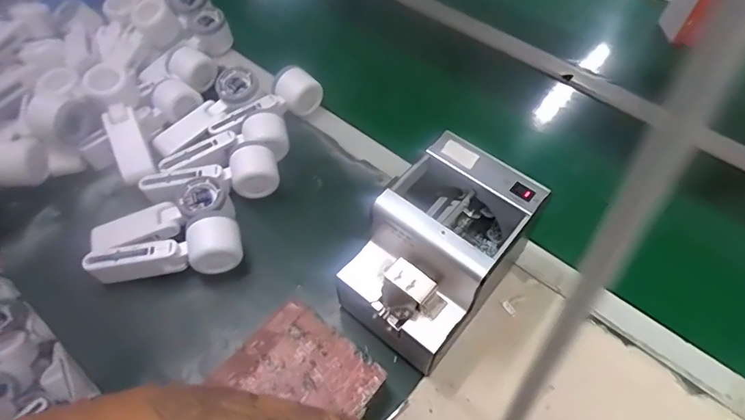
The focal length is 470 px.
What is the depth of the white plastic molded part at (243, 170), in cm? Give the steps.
Edges: (140, 190), (276, 164)
Actual span ≈ 17.5 cm
Span in pixels = √((276 − 140)² + (190 − 164)²) = 138 px
Depth = focal length × actual span ÷ span in pixels = 470 × 17.5 ÷ 138 = 59.6 cm
